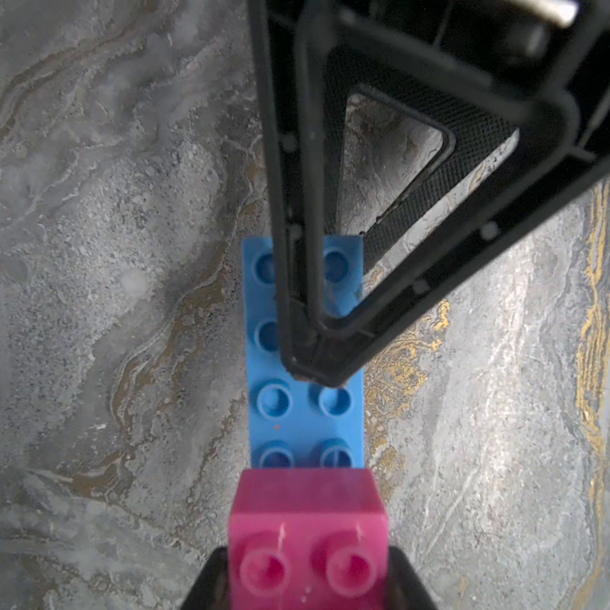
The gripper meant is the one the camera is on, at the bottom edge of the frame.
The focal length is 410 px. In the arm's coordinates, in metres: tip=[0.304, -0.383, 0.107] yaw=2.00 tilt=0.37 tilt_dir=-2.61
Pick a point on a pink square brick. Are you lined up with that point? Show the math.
Pink square brick: at (304, 531)
Going straight down, the gripper lands at: (312, 571)
Offset right in the image ≈ -0.002 m
Offset up in the image ≈ 0.018 m
Image right, in the arm's axes = (cos(yaw), sin(yaw)) = (cos(2.00), sin(2.00)) = (-0.416, 0.909)
Image up, in the arm's axes = (-sin(yaw), cos(yaw)) = (-0.909, -0.416)
Move = offset right * image right + offset up * image up = -0.002 * (-0.416, 0.909) + 0.018 * (-0.909, -0.416) = (-0.016, -0.009) m
Target = tip + move = (0.304, -0.383) + (-0.016, -0.009) = (0.288, -0.392) m
Length of the move = sqrt((-0.016)^2 + (-0.009)^2) = 0.018 m
Lined up (within 0.02 m)? 0.018 < 0.02, so yes
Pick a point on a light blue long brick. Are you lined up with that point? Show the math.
Light blue long brick: at (304, 408)
Going straight down, the gripper lands at: (312, 571)
Offset right in the image ≈ -0.002 m
Offset up in the image ≈ 0.034 m
Image right, in the arm's axes = (cos(yaw), sin(yaw)) = (cos(2.00), sin(2.00)) = (-0.416, 0.909)
Image up, in the arm's axes = (-sin(yaw), cos(yaw)) = (-0.909, -0.416)
Move = offset right * image right + offset up * image up = -0.002 * (-0.416, 0.909) + 0.034 * (-0.909, -0.416) = (-0.030, -0.016) m
Target = tip + move = (0.304, -0.383) + (-0.030, -0.016) = (0.274, -0.399) m
Length of the move = sqrt((-0.030)^2 + (-0.016)^2) = 0.034 m
Lined up (within 0.02 m)? 0.034 >= 0.02, so no
